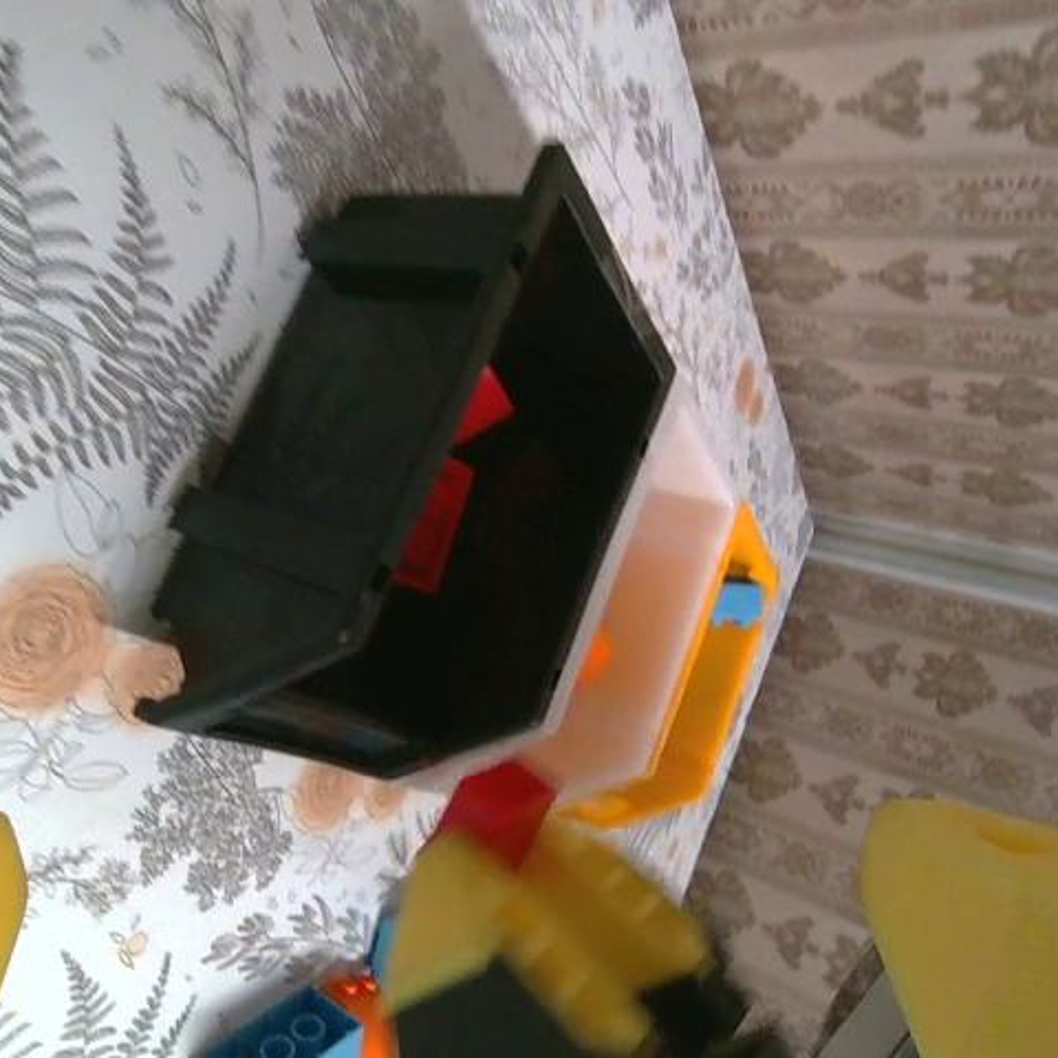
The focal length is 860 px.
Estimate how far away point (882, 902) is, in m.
0.089
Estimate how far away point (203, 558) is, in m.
0.242
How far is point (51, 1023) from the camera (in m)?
0.255
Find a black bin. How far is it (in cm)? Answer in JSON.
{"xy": [320, 660], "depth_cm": 20.4}
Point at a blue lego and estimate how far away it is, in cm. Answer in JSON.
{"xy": [307, 1026], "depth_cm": 33.8}
